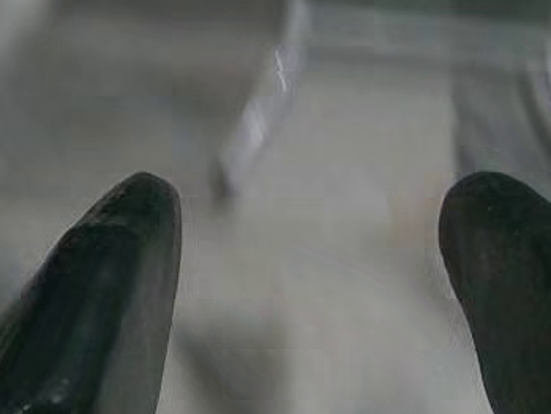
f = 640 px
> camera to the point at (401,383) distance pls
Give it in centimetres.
73.2cm
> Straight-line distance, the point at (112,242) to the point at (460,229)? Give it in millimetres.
53mm
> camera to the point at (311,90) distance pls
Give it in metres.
0.926m
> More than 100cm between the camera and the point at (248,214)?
nope
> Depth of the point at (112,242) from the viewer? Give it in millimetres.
72mm
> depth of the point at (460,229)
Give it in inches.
3.9in
